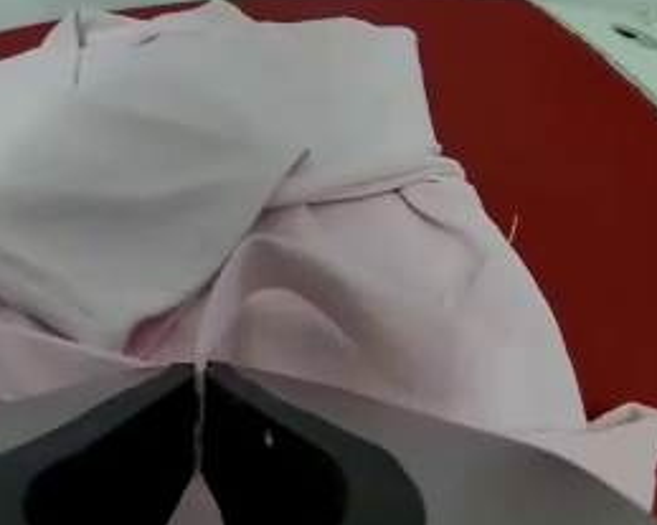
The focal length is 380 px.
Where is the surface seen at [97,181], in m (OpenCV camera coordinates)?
(-0.119, -0.040, 0.172)

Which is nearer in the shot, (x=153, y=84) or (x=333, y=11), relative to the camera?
(x=153, y=84)

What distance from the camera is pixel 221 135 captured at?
7.79 inches

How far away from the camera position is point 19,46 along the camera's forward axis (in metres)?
0.342

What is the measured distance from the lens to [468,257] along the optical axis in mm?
162

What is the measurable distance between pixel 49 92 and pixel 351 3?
1.146 ft

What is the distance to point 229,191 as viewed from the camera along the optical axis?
0.558ft

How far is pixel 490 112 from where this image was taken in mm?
248

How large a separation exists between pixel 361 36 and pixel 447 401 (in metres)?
0.277

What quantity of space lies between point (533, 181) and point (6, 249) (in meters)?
0.272

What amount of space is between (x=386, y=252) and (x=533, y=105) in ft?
0.601

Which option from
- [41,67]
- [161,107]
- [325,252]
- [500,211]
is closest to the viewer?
[325,252]

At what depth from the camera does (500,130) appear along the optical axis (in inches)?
9.26

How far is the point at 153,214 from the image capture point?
0.161 meters

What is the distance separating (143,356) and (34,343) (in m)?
0.043

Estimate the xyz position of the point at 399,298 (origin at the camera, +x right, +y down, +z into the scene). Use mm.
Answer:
(26, 13, 149)

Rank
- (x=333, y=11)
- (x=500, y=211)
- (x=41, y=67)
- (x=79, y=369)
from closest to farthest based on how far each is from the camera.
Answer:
1. (x=79, y=369)
2. (x=500, y=211)
3. (x=41, y=67)
4. (x=333, y=11)

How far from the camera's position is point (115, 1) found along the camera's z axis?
1.340ft

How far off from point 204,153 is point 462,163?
5.53 inches

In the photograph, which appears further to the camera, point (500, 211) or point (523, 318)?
point (500, 211)

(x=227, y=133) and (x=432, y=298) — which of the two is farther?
(x=227, y=133)

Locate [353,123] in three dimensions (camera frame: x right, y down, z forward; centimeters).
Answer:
(1.7, -7.7, 21.1)

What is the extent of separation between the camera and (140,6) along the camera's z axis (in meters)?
0.420
